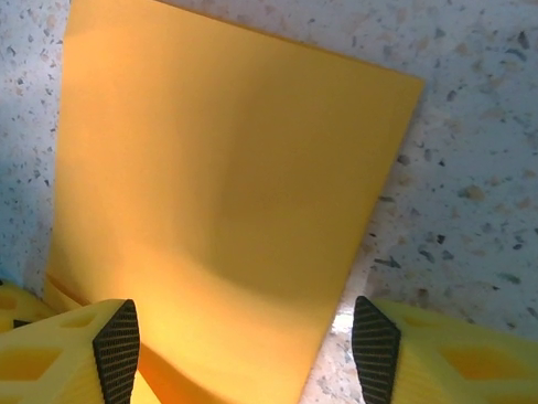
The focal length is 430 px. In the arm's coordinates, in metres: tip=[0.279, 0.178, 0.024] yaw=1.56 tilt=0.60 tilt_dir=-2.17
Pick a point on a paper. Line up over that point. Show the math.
Paper: at (227, 151)
Spot straight below the gripper: (278, 292)
Gap right in the image ≈ -0.013 m
Gap up in the image ≈ 0.035 m
Image right, in the arm's axes = (cos(yaw), sin(yaw)) = (cos(1.56), sin(1.56)) = (0.011, 1.000)
Image up, in the arm's axes = (-sin(yaw), cos(yaw)) = (-1.000, 0.011)
Move = gap right * image right + gap up * image up = -0.013 * (0.011, 1.000) + 0.035 * (-1.000, 0.011) = (-0.035, -0.013) m
New position = tip + move = (0.279, 0.178) + (-0.035, -0.013) = (0.244, 0.165) m
Length of the move = sqrt((-0.035)^2 + (-0.013)^2) = 0.037 m
Lined up to begin with (within 0.02 m)? 0.037 >= 0.02, so no
